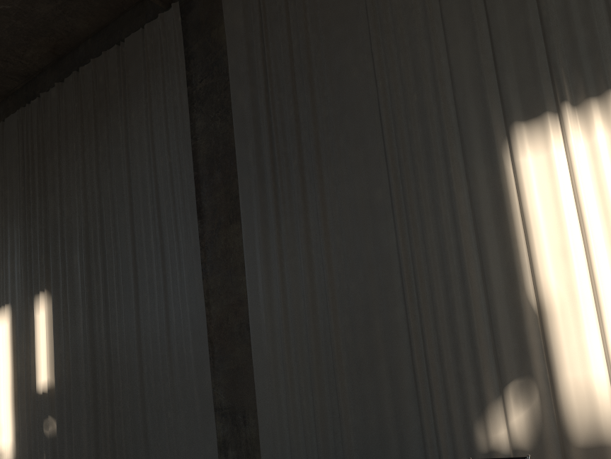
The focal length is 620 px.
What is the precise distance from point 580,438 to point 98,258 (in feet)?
28.6

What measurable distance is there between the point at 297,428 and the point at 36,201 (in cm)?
809

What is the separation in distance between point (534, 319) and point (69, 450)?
877 centimetres

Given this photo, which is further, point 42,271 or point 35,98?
point 35,98

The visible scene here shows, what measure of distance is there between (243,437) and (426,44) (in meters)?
6.02

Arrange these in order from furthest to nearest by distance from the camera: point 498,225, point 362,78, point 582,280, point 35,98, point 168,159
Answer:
point 35,98 → point 168,159 → point 362,78 → point 498,225 → point 582,280

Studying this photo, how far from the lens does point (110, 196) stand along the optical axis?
11.6 metres

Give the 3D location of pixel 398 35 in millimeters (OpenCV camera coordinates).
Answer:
(1210, -2494, 8440)

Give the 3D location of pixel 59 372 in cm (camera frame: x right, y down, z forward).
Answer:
(-476, 276, 1174)

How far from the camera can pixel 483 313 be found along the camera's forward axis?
7.16 meters

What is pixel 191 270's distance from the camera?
1007cm

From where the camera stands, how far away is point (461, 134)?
25.1 ft

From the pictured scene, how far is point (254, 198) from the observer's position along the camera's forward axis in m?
9.49

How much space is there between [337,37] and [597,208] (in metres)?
4.33

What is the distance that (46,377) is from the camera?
1200 cm

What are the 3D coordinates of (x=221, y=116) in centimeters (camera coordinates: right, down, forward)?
(-138, -182, 1046)

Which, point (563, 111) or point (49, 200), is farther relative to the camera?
point (49, 200)

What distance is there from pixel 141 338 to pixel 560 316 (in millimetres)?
6853

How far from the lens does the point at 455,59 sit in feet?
25.9

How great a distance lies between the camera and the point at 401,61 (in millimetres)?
8338

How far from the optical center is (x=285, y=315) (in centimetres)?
872

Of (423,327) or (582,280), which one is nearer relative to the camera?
(582,280)

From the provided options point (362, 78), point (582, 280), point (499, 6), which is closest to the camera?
point (582, 280)
